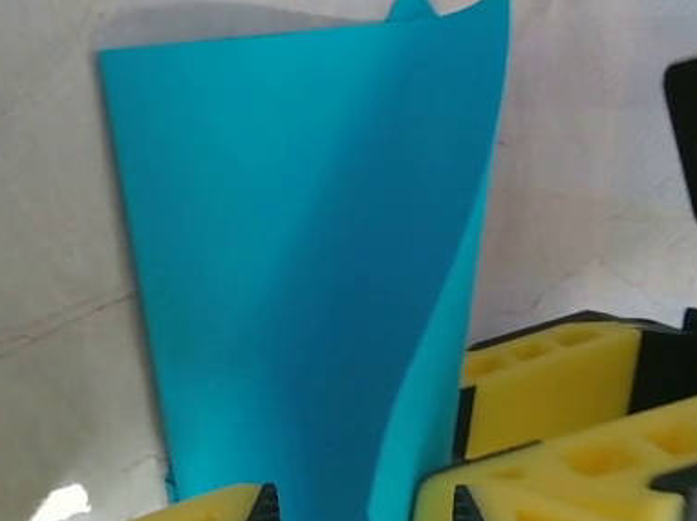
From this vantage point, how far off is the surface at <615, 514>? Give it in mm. 94
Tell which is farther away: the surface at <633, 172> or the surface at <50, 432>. surface at <633, 172>
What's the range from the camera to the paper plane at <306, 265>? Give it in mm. 118
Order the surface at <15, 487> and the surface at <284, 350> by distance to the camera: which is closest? surface at <15, 487>
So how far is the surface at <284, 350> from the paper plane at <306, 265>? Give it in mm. 14
